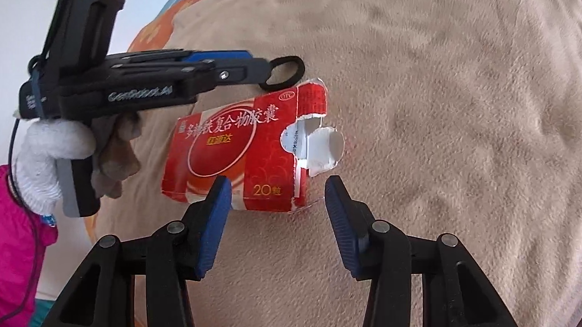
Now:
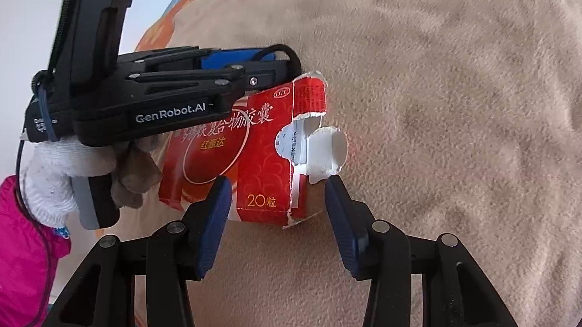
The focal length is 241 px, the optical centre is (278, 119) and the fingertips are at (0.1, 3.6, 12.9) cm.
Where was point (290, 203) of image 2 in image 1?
[294, 191]
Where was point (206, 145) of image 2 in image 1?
[213, 141]
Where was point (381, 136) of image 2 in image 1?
[373, 136]
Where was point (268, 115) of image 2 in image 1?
[274, 115]
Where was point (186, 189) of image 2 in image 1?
[191, 182]
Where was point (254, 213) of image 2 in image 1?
[260, 202]
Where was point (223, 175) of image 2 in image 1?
[227, 170]
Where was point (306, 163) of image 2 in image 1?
[307, 158]
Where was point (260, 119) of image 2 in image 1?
[266, 118]
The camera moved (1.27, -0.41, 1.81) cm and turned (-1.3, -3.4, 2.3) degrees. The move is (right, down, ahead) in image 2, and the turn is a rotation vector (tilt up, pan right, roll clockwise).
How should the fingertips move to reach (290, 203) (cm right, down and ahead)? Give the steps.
Match in image 1: (294, 191)
Lens distortion: small
Without the rotation = (294, 191) rotated by (1.3, 3.4, -2.3) degrees = (311, 185)
Parallax in x = 311 − 290 = 21 px
Pixels from centre = 311 − 278 = 33 px
Depth = (focal length × move right − pixels from centre × move ahead) / parallax = (241 × 1.27 − 33 × 1.81) / 21 = (306.07 − 59.73) / 21 = 246.34 / 21 = 11.7 cm
Right of the camera = (x − centre x) × depth / focal length = (290 − 278) × 11.7 / 241 = 0.6 cm
Down from the camera = (y − centre y) × depth / focal length = (203 − 119) × 11.7 / 241 = 4.1 cm
Offset = (right, down, depth) − fingertips = (0.6, 4.1, 11.7) − (0.1, 3.6, 12.9) = (0.5, 0.5, -1.2) cm
If I closed now, would that point be between the fingertips? yes
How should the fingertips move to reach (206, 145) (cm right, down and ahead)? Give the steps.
Match in image 1: (213, 141)
Lens distortion: small
Without the rotation = (213, 141) rotated by (1.3, 3.4, -2.3) degrees = (229, 137)
Parallax in x = 229 − 206 = 23 px
Pixels from centre = 229 − 278 = -49 px
Depth = (focal length × move right − pixels from centre × move ahead) / parallax = (241 × 1.27 − (-49) × 1.81) / 23 = (306.07 − (-88.69)) / 23 = 394.76 / 23 = 17.2 cm
Right of the camera ≈ -5.3 cm
Down from the camera ≈ 1.9 cm
Offset = (right, down, depth) − fingertips = (-5.3, 1.9, 17.2) − (0.1, 3.6, 12.9) = (-5.4, -1.7, 4.3) cm
If I closed now, would that point be between the fingertips? no
